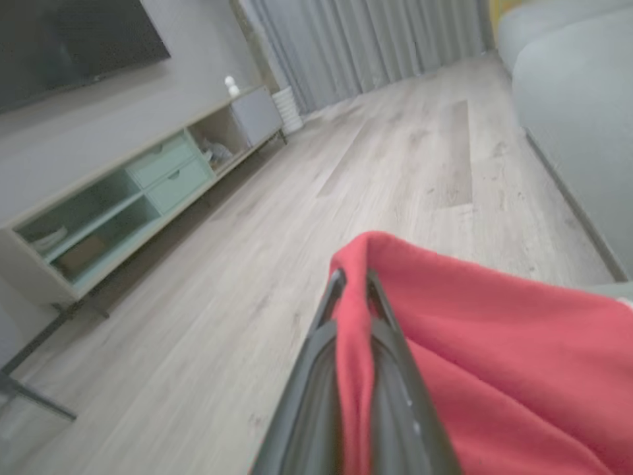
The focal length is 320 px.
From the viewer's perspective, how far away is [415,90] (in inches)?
102.55

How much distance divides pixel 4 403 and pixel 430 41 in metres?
3.71

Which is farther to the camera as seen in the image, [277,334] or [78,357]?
[78,357]

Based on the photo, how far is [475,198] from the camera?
103.9 centimetres

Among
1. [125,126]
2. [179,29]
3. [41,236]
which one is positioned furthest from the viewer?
[179,29]

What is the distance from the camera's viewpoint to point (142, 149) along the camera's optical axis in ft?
5.53

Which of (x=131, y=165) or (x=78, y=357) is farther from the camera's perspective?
(x=131, y=165)

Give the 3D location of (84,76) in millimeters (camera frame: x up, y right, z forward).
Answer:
(831, -1195, 1790)

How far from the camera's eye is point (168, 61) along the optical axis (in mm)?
2344

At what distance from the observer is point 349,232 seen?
1.21 meters

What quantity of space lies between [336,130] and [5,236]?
1996 mm

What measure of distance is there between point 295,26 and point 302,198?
2.46 metres

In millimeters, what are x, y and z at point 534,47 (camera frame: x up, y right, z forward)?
(617, 702, 975)

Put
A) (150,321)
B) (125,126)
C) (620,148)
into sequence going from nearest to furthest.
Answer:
(620,148)
(150,321)
(125,126)

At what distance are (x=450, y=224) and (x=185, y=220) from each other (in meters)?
1.77

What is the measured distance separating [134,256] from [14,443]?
1.13 meters

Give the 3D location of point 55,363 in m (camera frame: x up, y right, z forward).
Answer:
(-0.505, -1.037, 1.340)

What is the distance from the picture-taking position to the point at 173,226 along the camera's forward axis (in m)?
2.20

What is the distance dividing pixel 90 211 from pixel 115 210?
226mm

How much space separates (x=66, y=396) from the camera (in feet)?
3.69

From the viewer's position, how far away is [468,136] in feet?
4.79

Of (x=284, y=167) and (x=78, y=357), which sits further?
(x=284, y=167)

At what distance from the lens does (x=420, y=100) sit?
228.0 cm
